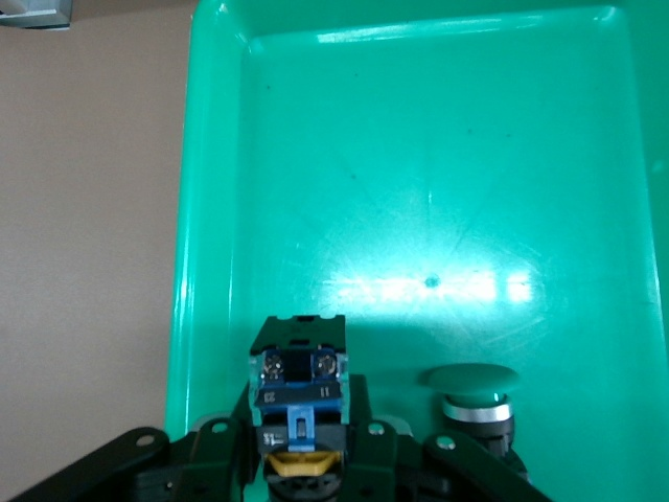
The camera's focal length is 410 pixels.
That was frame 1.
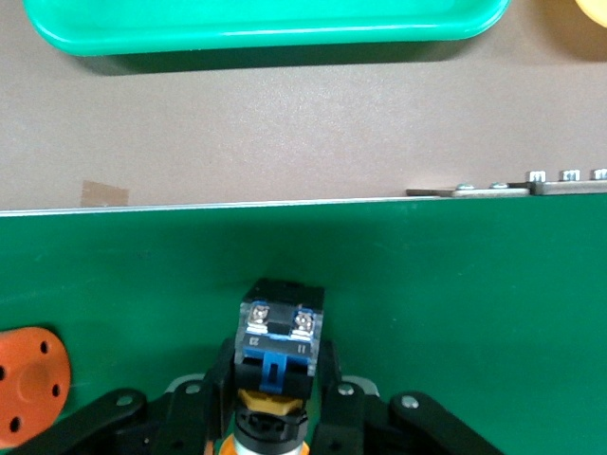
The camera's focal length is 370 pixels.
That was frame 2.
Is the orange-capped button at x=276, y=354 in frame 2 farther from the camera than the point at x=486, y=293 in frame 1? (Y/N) N
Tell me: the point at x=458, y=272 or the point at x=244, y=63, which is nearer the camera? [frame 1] the point at x=458, y=272
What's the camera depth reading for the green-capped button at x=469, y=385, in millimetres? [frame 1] approximately 174 millimeters
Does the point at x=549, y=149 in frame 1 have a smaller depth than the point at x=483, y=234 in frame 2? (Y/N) N
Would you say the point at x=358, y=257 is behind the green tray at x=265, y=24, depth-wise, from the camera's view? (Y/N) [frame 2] N
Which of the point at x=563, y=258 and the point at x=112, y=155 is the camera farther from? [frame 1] the point at x=112, y=155
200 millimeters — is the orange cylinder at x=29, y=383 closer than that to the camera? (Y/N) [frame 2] Y
